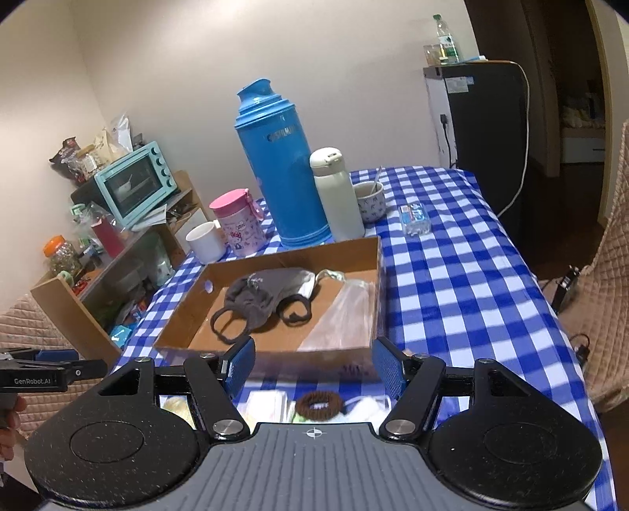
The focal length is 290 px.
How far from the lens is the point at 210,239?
666 mm

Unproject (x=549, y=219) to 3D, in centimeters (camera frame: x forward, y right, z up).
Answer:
(152.0, 162.8, 36.5)

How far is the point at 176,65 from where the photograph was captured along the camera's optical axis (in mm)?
1008

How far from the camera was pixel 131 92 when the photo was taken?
1093 millimetres

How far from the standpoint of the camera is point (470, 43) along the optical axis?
30.75 inches

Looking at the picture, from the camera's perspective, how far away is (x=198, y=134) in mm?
1227

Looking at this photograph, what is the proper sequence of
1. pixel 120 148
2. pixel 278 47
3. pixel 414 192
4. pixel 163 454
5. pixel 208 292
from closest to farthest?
pixel 163 454 → pixel 208 292 → pixel 414 192 → pixel 278 47 → pixel 120 148

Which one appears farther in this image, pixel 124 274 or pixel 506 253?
pixel 124 274

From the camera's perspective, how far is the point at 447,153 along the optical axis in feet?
3.124

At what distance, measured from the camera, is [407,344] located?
35.2 cm

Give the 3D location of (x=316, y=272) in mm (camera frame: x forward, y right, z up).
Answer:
(510, 5, 0)

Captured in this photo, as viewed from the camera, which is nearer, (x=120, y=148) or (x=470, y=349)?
(x=470, y=349)

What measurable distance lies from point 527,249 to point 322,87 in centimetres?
142.8

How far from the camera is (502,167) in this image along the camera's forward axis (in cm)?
79.6

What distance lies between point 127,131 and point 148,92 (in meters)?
0.234

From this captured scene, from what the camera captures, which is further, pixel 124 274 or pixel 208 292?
pixel 124 274

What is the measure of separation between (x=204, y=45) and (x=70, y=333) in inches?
51.61

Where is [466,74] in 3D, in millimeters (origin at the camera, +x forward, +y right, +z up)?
(667, 471, 611)

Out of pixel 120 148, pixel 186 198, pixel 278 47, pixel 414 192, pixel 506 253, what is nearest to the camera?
pixel 506 253

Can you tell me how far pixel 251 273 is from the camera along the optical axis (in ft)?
1.665

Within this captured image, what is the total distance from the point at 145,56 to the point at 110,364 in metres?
1.421

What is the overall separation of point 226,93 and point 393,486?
1.404 m

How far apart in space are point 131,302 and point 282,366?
1.106 m
